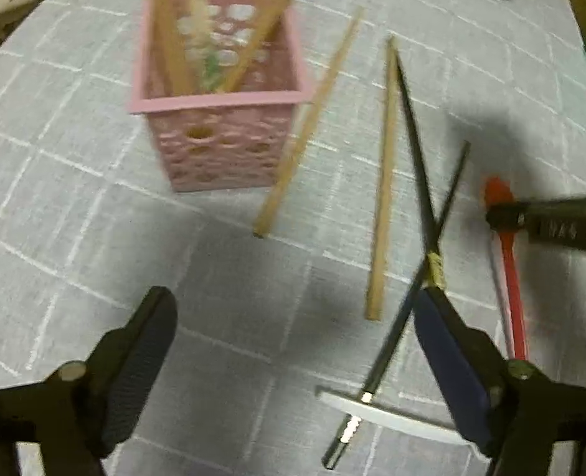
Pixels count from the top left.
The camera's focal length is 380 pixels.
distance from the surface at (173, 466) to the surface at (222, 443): 0.032 m
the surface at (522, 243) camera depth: 0.252 m
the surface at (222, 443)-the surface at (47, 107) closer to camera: The surface at (222, 443)
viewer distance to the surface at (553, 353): 0.229 m
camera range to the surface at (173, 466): 0.181 m
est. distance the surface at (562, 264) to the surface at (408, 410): 0.171 m
